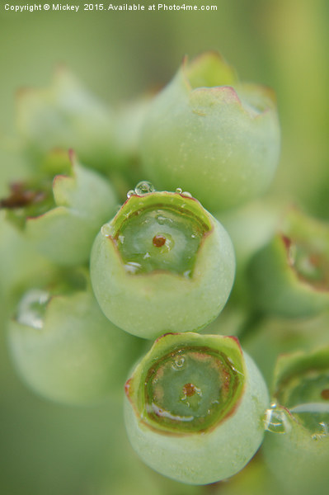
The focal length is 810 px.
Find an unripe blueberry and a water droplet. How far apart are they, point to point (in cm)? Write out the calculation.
Unripe blueberry: at (212, 134), depth ≈ 5.6 cm
Water droplet: at (33, 308), depth ≈ 6.2 cm
Offset in the image plane ≈ 1.8 cm
Depth offset = 6.2 - 5.6 = 0.6 cm
Straight-line distance = √(offset in the image plane² + depth offset²) = √(1.8² + 0.6²) = 1.9 cm
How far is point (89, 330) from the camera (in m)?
0.06
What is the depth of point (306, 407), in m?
0.06
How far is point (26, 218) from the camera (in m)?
0.06
